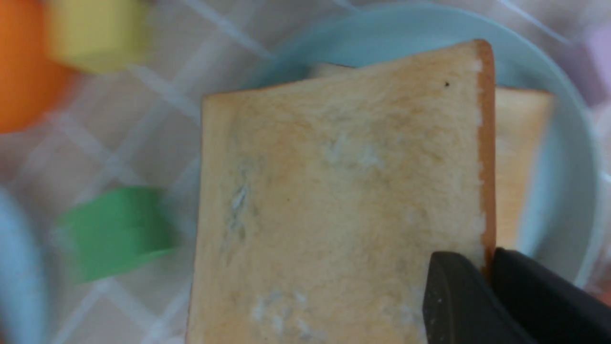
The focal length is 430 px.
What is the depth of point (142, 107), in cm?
26.8
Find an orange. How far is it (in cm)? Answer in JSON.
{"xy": [23, 71], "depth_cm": 22.2}
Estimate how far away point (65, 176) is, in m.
0.264
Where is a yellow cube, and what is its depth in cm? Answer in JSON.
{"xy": [95, 33], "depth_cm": 22.7}
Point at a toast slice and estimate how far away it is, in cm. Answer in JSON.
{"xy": [333, 200], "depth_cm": 14.2}
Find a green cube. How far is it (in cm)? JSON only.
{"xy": [116, 230], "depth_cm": 21.3}
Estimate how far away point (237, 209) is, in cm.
15.8
